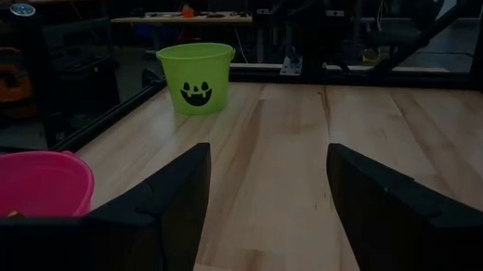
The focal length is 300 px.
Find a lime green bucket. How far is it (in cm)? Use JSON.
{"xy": [194, 62], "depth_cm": 54.3}
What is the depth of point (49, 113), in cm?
191.8
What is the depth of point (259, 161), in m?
0.434
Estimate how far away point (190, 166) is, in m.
0.083
